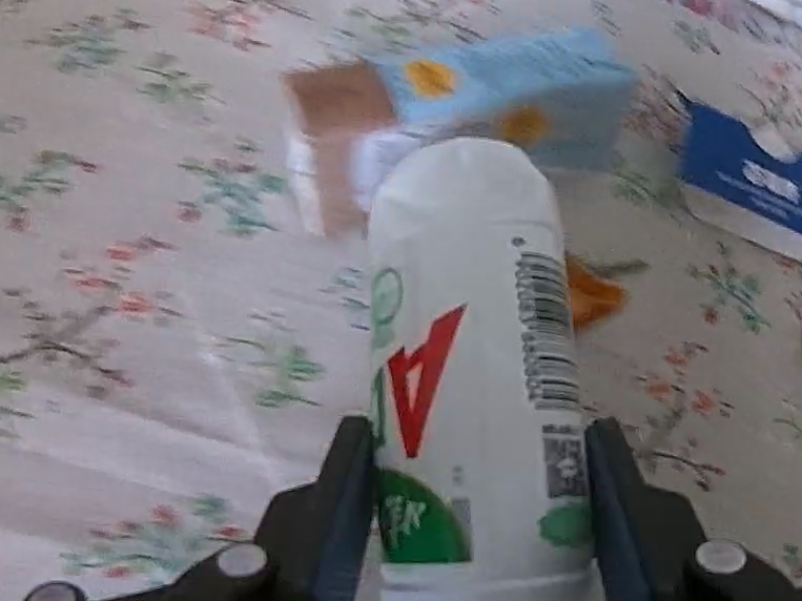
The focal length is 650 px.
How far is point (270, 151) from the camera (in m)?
0.23
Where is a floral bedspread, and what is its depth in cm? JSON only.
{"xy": [110, 345], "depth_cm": 17.8}
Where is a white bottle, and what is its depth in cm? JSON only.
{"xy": [484, 516], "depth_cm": 9.5}
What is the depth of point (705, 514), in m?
0.20
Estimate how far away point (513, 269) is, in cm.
11.2
